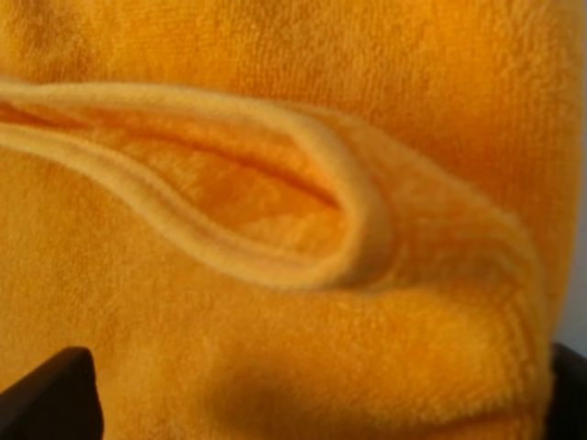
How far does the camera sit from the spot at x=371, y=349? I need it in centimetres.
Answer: 11.4 centimetres
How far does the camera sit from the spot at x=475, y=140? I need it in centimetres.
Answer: 10.9 centimetres
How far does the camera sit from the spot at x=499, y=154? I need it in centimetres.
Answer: 10.7 centimetres
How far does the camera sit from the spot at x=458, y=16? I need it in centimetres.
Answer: 10.9 centimetres
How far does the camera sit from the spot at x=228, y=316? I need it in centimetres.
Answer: 13.5 centimetres
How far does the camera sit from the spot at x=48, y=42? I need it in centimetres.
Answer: 15.4 centimetres
